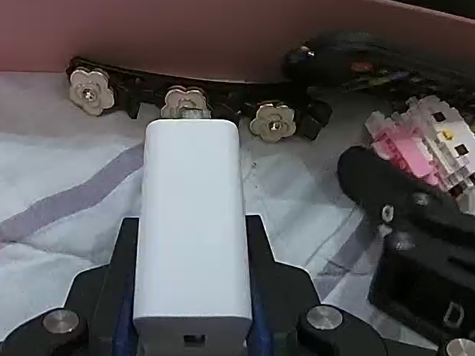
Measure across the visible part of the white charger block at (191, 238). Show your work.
Physical span ≈ 2.2 cm
Edges: (138, 238), (246, 238)
Apparent span = 246 − 138 = 108 px
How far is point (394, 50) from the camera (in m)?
0.14
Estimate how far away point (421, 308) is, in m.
0.10
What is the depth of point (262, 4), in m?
0.14
